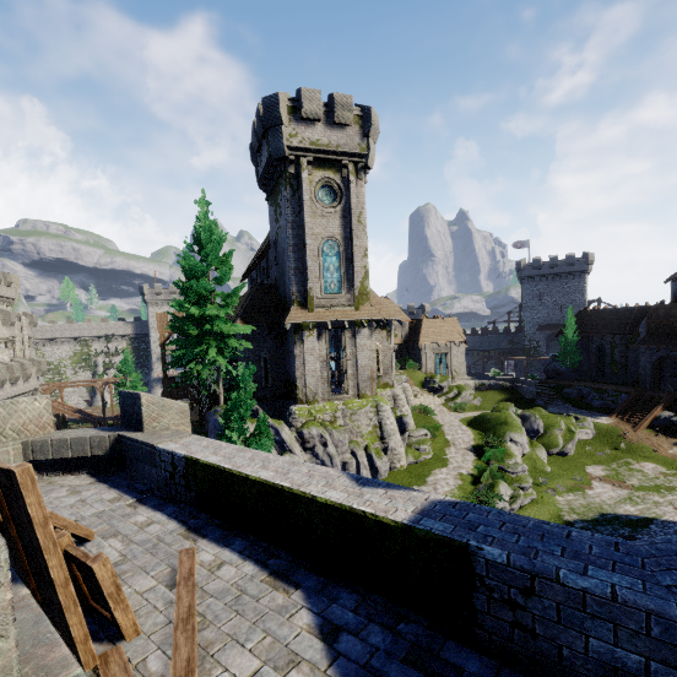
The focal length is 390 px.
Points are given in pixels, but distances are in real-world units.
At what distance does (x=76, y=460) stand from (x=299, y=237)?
20.0m

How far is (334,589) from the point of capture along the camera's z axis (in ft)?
16.1

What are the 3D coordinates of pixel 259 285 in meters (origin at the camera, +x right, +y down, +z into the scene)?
(-6.02, -4.03, 30.02)

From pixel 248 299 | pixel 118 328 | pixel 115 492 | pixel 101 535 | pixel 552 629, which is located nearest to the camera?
pixel 552 629

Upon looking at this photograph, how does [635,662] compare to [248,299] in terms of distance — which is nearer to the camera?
[635,662]

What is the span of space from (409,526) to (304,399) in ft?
74.0

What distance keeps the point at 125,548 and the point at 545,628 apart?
5966 mm

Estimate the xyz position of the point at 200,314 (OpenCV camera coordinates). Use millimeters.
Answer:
(-8133, -1388, 23220)

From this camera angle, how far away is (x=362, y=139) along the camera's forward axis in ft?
90.2

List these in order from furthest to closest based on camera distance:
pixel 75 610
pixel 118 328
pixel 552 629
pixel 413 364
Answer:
pixel 118 328
pixel 413 364
pixel 75 610
pixel 552 629

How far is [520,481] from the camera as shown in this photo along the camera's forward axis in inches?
993

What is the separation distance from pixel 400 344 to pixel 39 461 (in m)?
45.6

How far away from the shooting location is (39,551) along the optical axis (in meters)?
3.61

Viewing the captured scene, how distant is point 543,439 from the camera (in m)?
34.7

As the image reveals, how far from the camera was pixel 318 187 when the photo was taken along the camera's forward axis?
88.8 feet

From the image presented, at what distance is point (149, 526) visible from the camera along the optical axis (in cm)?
687

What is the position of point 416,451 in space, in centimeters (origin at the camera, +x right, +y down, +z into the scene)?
(589, 860, 2938)

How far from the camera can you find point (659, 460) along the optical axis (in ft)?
104

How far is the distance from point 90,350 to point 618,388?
85.7 m

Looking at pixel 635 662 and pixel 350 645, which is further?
pixel 350 645

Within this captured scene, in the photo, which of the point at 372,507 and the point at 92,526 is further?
the point at 92,526

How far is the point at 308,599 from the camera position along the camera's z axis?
15.6 ft

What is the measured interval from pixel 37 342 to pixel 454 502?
88.8m
